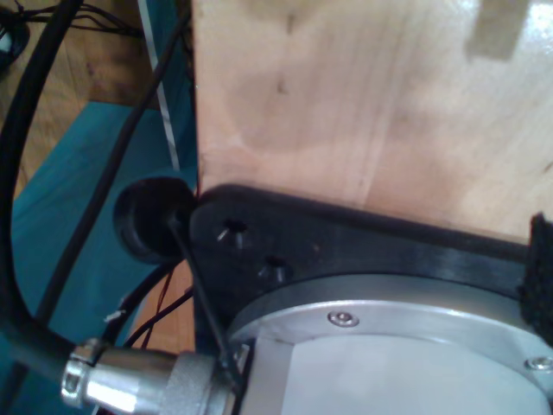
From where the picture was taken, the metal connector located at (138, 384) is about 15.8 cm away.
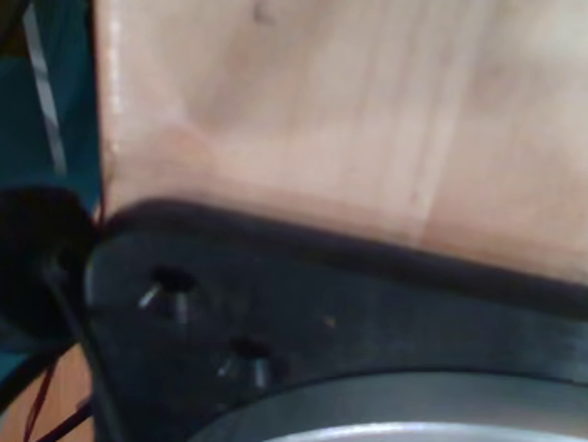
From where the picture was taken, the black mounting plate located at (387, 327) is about 14.1 cm away.
